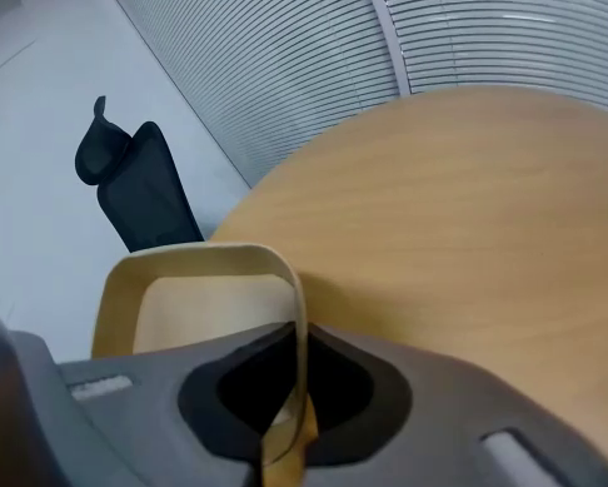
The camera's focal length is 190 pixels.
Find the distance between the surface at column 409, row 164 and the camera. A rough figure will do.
0.24 metres.
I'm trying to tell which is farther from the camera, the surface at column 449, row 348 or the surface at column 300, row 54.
The surface at column 300, row 54.
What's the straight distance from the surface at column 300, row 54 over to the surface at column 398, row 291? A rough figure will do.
0.83 metres.
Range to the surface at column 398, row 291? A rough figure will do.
0.15 metres.
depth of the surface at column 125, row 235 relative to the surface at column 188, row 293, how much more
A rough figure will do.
0.43 metres.
